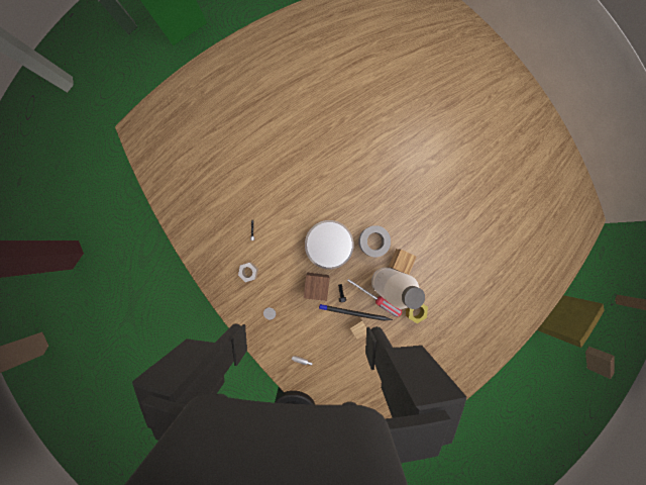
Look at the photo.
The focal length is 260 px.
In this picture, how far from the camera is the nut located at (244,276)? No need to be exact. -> approx. 18in
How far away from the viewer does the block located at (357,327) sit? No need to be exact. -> approx. 18in
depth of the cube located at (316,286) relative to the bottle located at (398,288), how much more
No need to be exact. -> approx. 3in
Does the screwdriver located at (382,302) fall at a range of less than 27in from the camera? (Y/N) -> Y
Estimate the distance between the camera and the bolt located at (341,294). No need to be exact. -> approx. 18in
